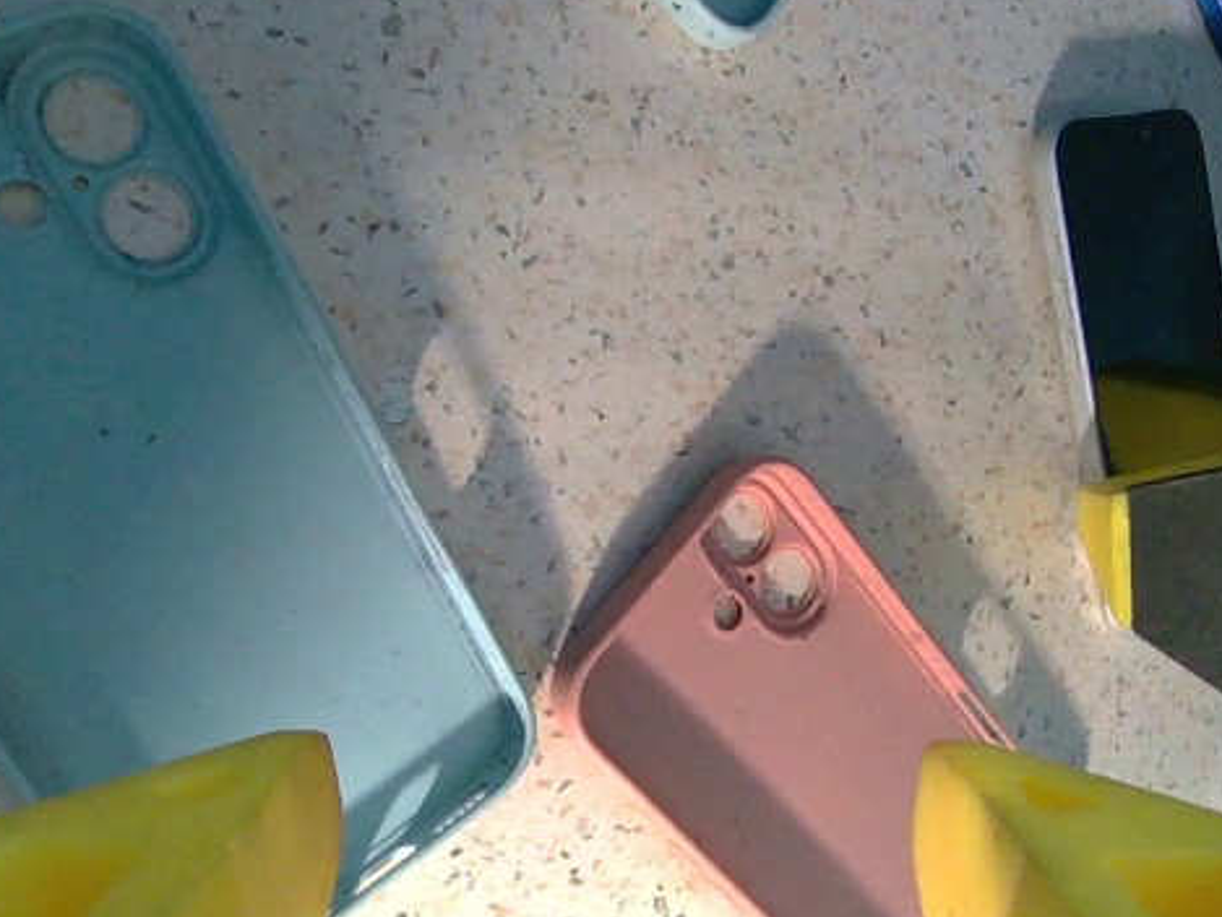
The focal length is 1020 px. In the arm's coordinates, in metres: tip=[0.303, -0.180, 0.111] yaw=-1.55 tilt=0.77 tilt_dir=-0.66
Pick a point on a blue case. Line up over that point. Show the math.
Blue case: pixel (89, 501)
Where the gripper would land: (335, 662)
Offset right in the image: about -0.039 m
Offset up in the image: about 0.027 m
Image right, in the arm's axes = (cos(yaw), sin(yaw)) = (cos(-1.55), sin(-1.55)) = (0.021, -1.000)
Image up, in the arm's axes = (-sin(yaw), cos(yaw)) = (1.000, 0.021)
Move = offset right * image right + offset up * image up = -0.039 * (0.021, -1.000) + 0.027 * (1.000, 0.021) = (0.026, 0.040) m
Goal = tip + move = (0.303, -0.180) + (0.026, 0.040) = (0.329, -0.140) m
Distance to move = sqrt(0.026^2 + 0.040^2) = 0.048 m
Lined up already (within 0.02 m)? 0.048 >= 0.02, so no
